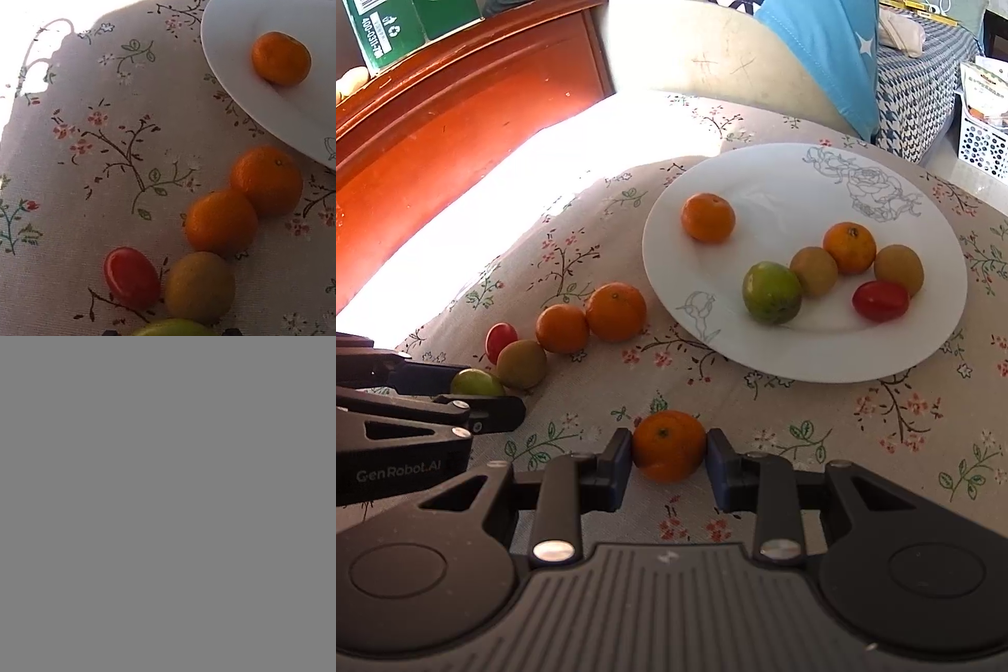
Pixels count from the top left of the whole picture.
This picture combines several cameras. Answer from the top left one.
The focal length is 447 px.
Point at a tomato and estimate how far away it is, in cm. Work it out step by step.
Pixel: (131, 277)
Edges: (117, 248), (148, 310)
Apparent size = √((148 − 117)² + (310 − 248)²) = 69 px
Physical size ≈ 2.7 cm
Depth = focal length × physical size / apparent size = 447 × 2.7 / 69 = 17.5 cm
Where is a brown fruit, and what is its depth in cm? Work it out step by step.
Pixel: (200, 287)
Edges: (165, 278), (235, 295)
Apparent size = √((235 − 165)² + (295 − 278)²) = 72 px
Physical size ≈ 2.7 cm
Depth = focal length × physical size / apparent size = 447 × 2.7 / 72 = 16.8 cm
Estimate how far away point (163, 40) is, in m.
0.257
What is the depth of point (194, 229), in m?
0.175
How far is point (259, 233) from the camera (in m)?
0.196
